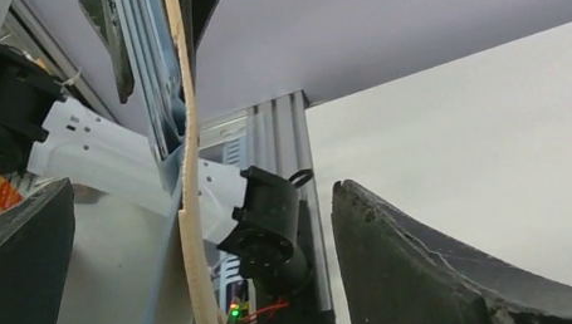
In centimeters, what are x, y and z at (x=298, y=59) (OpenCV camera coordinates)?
(1.6, -14.9, 79.3)

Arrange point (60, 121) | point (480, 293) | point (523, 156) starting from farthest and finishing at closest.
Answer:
point (523, 156), point (60, 121), point (480, 293)

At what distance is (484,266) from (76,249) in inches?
30.52

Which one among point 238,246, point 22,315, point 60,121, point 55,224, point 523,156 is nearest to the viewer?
point 22,315

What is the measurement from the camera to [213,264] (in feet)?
2.17

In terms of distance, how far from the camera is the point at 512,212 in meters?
0.59

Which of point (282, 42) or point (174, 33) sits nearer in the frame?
point (174, 33)

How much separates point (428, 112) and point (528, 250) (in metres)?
0.22

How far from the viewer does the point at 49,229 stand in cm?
12.0

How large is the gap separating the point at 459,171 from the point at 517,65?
0.17m

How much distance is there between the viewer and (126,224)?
30.45 inches

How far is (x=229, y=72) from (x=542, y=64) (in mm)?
404

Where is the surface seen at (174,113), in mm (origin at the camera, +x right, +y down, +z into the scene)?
(-29, -12, 135)

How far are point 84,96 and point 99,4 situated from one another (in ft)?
2.04

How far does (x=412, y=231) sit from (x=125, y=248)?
691 millimetres

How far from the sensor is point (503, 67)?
0.72 metres

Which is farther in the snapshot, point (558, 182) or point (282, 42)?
point (282, 42)

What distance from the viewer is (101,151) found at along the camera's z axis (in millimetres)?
458

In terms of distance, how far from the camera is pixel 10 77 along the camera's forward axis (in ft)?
1.44

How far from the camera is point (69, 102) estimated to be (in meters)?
0.47

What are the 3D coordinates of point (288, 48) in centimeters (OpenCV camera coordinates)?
(0.1, -16.3, 77.7)

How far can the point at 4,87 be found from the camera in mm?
432

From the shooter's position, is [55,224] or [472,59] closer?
[55,224]
